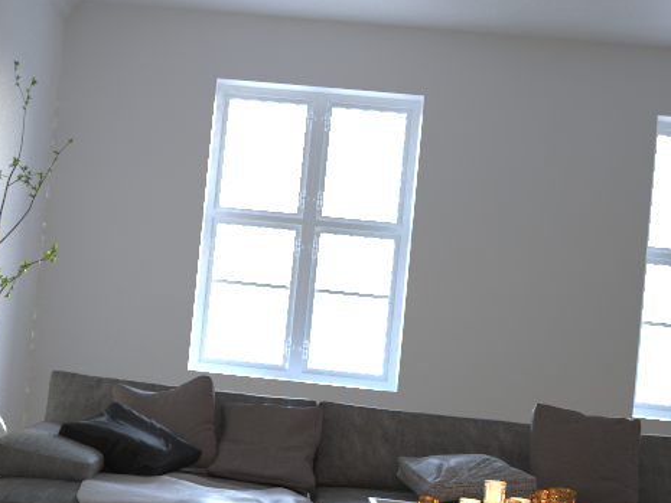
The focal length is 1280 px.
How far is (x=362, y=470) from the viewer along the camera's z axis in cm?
503

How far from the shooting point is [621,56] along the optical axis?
7.54 m

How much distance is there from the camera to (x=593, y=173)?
750 centimetres

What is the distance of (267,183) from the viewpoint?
769cm

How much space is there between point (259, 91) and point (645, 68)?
221cm

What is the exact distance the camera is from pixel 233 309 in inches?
301

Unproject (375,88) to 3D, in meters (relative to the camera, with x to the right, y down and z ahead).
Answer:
(0.23, -0.94, 7.48)

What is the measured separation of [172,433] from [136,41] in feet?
11.2

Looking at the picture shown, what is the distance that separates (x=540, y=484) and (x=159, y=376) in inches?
119

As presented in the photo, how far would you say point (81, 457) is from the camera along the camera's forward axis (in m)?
4.19

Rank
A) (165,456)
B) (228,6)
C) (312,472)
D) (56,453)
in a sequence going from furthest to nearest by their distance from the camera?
1. (228,6)
2. (312,472)
3. (165,456)
4. (56,453)

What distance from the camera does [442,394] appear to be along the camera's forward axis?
7.41 meters

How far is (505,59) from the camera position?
7.51 metres

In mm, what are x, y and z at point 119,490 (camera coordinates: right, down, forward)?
(-686, 762, 4019)

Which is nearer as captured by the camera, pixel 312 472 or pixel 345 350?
pixel 312 472

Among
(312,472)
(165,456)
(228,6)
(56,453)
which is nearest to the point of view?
(56,453)

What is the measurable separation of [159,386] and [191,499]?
1.17m

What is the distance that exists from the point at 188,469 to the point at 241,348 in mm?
2492

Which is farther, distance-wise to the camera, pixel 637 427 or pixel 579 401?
pixel 579 401

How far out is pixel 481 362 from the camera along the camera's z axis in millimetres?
7425

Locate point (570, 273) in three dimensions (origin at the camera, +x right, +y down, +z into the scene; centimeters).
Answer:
(132, 12, 747)

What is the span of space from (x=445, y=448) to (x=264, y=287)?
9.04 ft
